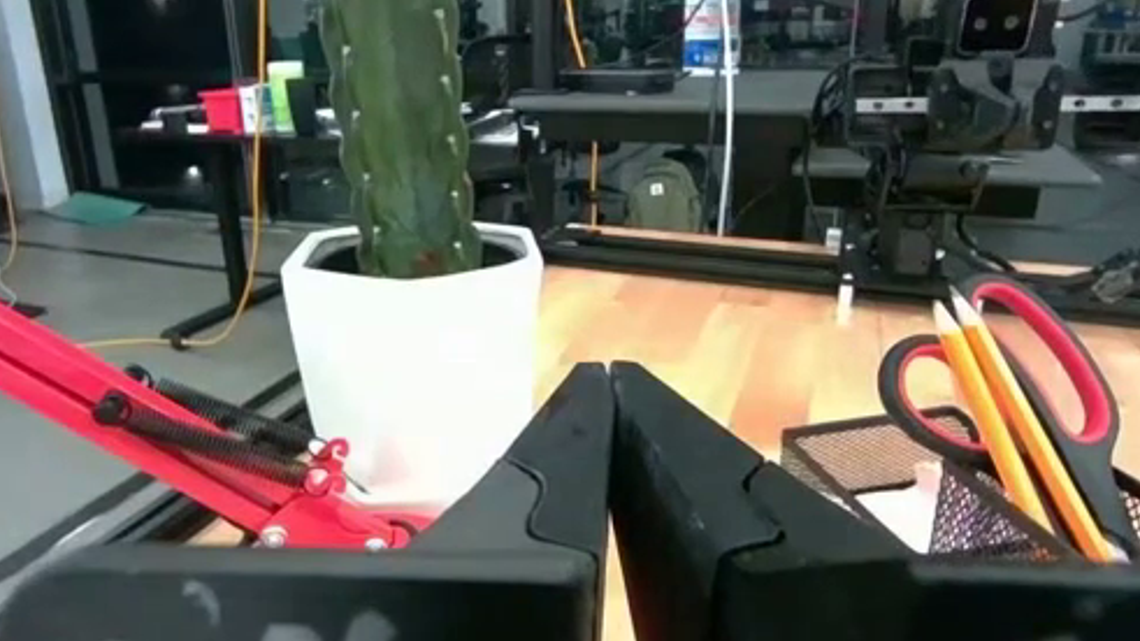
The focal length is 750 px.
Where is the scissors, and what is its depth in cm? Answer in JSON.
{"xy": [1083, 447], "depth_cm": 25.5}
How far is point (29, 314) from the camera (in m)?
3.14
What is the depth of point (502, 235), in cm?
44.7
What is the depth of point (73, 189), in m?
4.85
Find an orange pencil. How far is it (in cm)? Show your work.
Location: (994, 433)
Opposite edges: (936, 303), (1033, 519)
Size in the image = sqrt((1033 - 936)**2 + (519 - 303)**2) = 237 px
Real size ~ 7.7 cm
Depth = focal length * real size / size in the image = 750 * 7.7 / 237 = 24.4 cm
